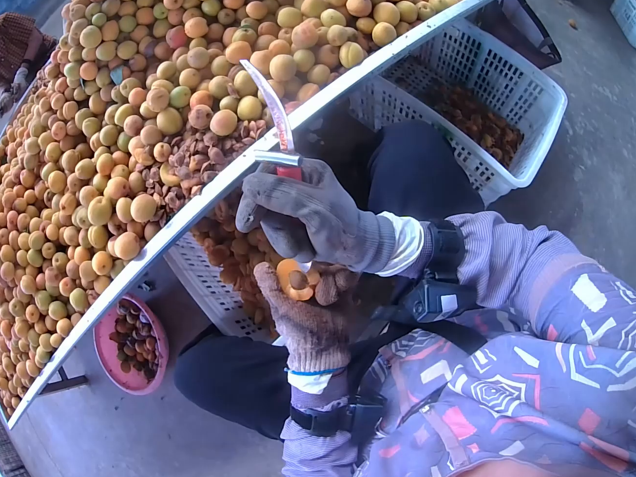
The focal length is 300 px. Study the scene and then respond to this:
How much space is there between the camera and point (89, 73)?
0.404m

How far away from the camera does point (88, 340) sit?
0.826 m

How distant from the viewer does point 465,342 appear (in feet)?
0.994

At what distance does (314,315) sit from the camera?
0.291 metres

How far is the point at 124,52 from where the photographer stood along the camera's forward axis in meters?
0.410

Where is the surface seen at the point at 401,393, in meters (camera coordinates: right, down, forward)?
(0.097, 0.178, 0.303)

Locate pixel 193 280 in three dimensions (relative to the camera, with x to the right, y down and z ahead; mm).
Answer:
(-270, 95, 607)

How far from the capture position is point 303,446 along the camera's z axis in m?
0.283

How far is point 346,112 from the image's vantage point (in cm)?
83.0

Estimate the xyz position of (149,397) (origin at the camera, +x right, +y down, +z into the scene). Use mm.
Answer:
(-599, 590, 850)

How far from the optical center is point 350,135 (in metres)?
0.857

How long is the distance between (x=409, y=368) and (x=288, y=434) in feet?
0.530

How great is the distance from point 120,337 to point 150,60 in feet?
2.880

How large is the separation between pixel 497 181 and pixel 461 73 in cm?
41.9

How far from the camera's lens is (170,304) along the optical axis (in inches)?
36.09
